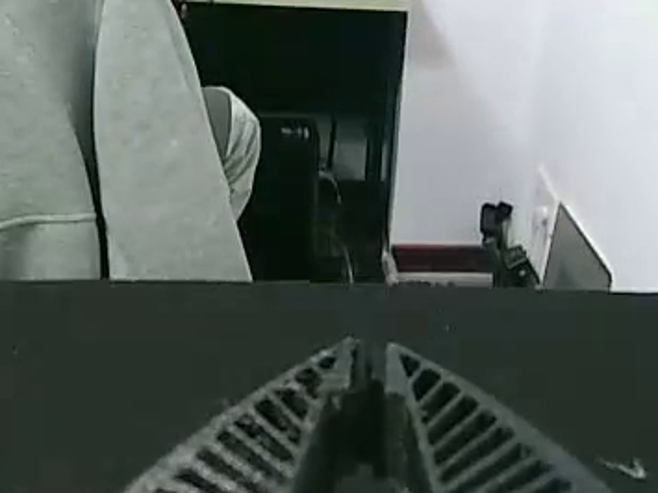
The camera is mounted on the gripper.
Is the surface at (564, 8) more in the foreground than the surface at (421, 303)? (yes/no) no
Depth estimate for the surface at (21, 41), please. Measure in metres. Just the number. 0.70
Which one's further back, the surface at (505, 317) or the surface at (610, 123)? surface at (610, 123)
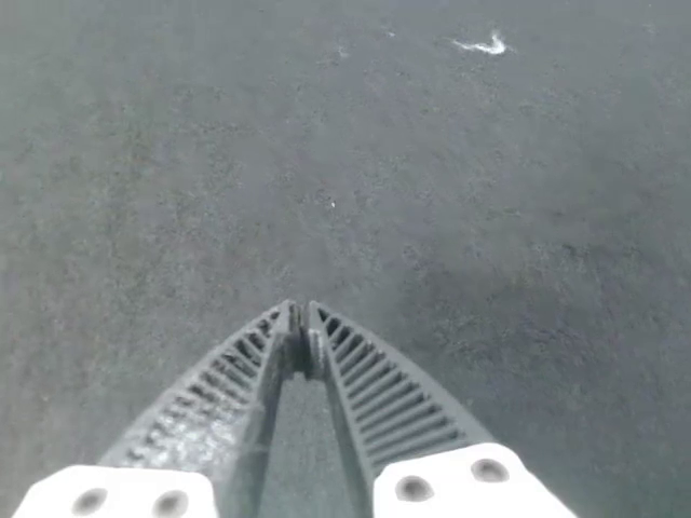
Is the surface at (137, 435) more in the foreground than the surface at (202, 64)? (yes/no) yes
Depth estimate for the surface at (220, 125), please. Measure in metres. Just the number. 0.23
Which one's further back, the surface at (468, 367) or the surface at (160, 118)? surface at (160, 118)
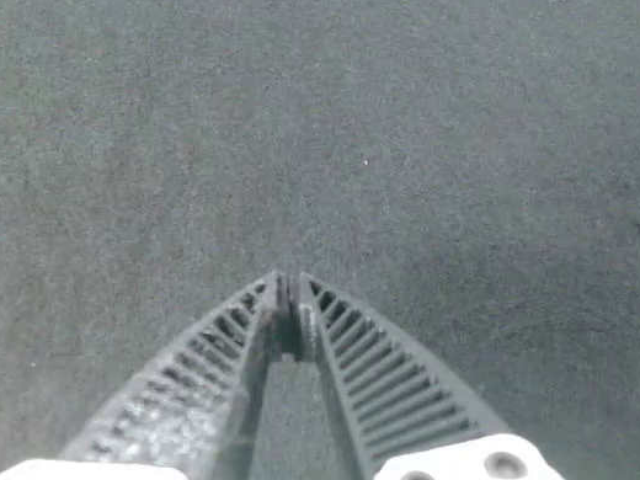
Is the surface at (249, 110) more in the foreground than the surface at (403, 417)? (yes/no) no
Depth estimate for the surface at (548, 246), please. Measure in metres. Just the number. 0.19
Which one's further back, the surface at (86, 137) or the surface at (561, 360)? surface at (86, 137)
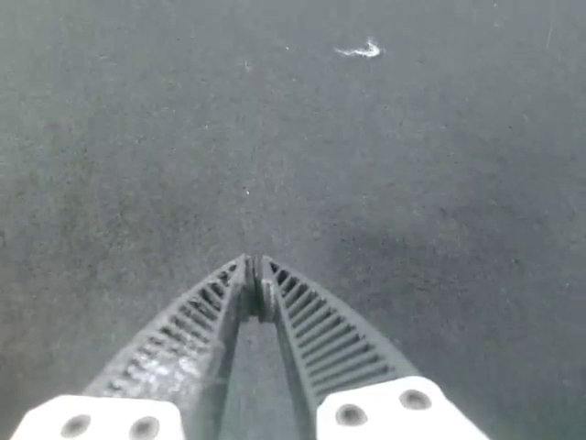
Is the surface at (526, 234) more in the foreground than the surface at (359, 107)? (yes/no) yes
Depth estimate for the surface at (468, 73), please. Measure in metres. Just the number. 0.23
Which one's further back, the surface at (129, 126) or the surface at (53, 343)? surface at (129, 126)
